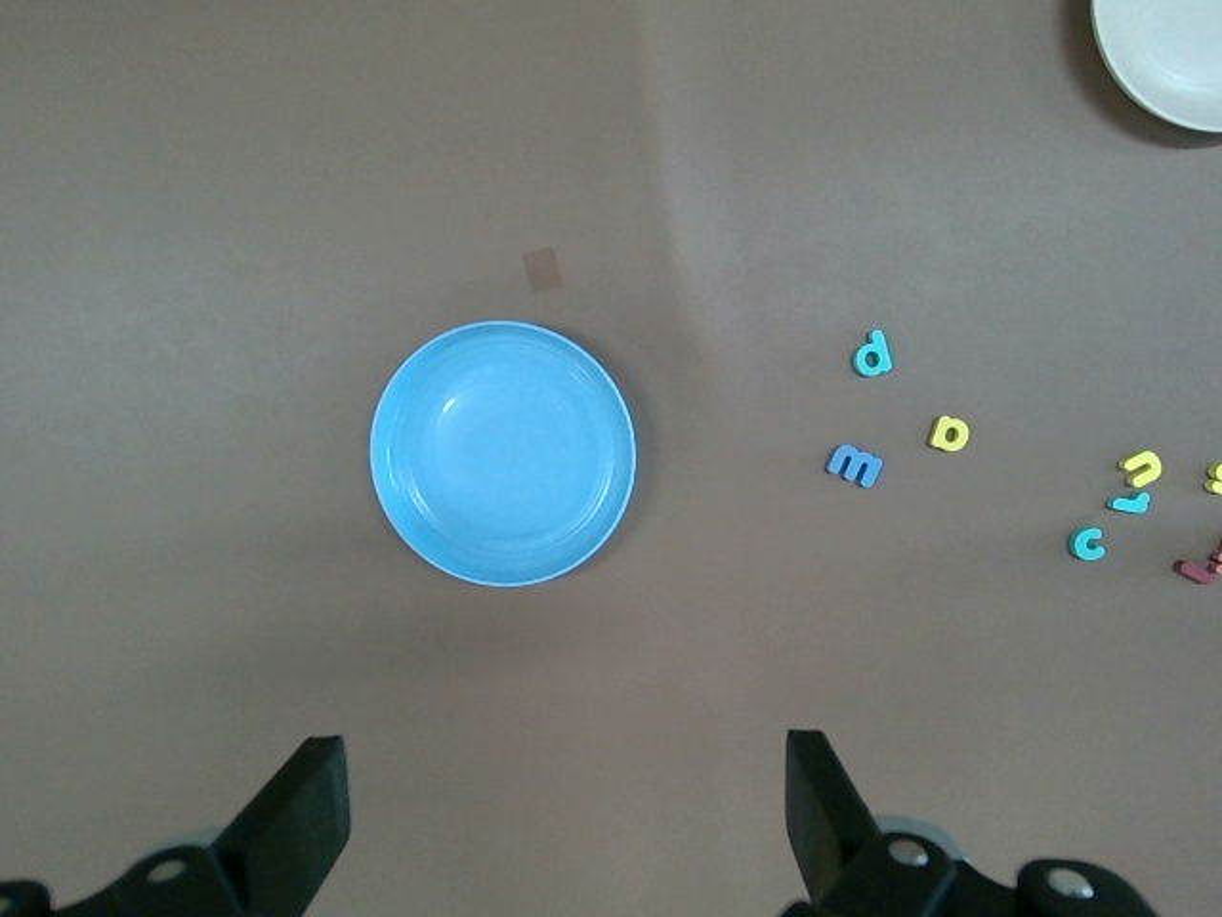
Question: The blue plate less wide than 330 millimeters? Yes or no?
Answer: Yes

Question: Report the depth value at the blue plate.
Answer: Around 565 millimeters

